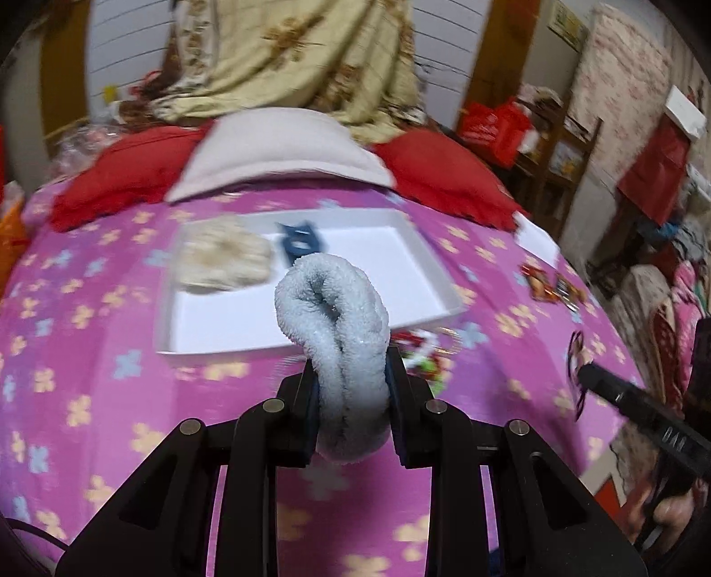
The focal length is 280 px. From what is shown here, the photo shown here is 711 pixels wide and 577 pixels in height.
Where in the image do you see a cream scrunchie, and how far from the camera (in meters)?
[222,261], 0.297 meters

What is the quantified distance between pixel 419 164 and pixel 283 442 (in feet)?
1.952

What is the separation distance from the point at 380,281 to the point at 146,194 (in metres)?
0.467

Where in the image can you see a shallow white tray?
(365, 261)

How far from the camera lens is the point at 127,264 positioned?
29.8 centimetres

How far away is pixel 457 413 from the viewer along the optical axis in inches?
2.87

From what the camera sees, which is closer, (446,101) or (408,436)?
(408,436)

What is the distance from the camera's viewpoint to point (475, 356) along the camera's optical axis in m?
0.303

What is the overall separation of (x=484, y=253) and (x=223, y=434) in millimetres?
491

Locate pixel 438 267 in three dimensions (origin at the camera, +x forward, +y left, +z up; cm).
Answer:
(35.6, -10.9, 2.8)

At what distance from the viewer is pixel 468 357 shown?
0.301m

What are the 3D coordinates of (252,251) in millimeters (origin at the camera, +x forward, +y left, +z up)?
(311, 122, 43)

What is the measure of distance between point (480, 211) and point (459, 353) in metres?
0.358

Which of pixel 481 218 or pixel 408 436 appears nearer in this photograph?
pixel 408 436

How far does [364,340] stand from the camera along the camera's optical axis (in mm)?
88

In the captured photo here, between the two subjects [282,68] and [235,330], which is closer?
[235,330]

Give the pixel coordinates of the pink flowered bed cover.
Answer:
(87, 355)

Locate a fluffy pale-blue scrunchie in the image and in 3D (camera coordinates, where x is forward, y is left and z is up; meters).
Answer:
(334, 319), at (0.094, 0.007, -0.011)

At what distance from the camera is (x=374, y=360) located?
89mm

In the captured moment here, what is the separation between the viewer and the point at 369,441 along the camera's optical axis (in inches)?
3.50

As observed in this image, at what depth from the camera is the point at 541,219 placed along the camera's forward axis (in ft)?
3.869
